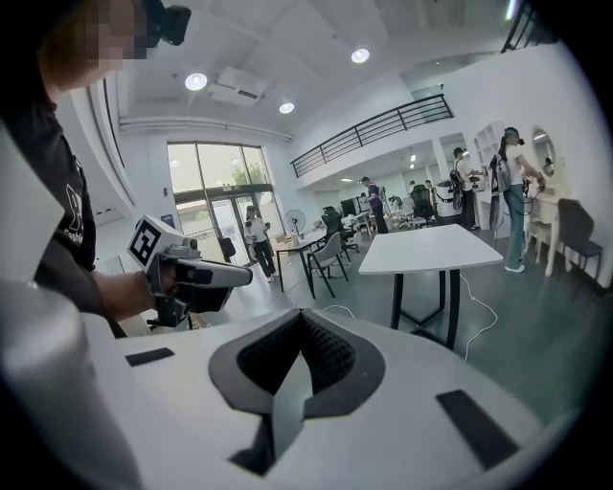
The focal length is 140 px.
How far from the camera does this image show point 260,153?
530.6cm

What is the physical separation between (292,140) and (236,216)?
4421 millimetres

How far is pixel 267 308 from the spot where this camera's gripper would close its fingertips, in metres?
2.152

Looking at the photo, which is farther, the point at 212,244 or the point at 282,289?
the point at 212,244

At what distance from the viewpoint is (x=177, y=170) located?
3.099m

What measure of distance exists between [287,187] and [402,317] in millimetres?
5934

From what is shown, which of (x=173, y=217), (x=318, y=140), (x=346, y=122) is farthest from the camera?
(x=318, y=140)

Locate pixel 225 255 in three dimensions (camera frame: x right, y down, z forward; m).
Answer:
(-2.317, 0.415, 3.929)

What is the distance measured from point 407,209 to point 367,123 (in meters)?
3.164

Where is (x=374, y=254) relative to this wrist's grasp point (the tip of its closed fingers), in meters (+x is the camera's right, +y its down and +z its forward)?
(0.455, 0.032, 0.774)

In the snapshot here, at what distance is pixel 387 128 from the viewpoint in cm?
353.4

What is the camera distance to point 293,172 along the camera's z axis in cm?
624.1

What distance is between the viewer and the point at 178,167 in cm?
311.1

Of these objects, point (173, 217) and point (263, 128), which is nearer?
point (173, 217)

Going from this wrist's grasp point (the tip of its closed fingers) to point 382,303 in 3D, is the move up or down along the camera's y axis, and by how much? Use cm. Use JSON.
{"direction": "down", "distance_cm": 63.5}

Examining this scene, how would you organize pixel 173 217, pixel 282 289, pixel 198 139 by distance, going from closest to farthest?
pixel 282 289
pixel 173 217
pixel 198 139

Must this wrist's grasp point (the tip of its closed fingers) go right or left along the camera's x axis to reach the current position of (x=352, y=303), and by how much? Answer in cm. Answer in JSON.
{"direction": "right", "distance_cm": 57.0}

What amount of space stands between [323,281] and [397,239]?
1528 millimetres

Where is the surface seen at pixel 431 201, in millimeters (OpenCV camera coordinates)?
(3414, -1064, 3090)

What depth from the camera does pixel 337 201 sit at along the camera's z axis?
7511 millimetres

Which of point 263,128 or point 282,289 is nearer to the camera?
point 282,289

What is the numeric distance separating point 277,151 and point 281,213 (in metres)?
2.778

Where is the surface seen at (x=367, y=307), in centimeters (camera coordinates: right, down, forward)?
(68.2, 72.9, 142.3)

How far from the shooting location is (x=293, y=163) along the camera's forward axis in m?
6.130

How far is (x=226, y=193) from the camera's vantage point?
164.06 inches

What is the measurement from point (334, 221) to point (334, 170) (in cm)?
371.4

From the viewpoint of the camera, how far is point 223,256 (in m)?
3.988
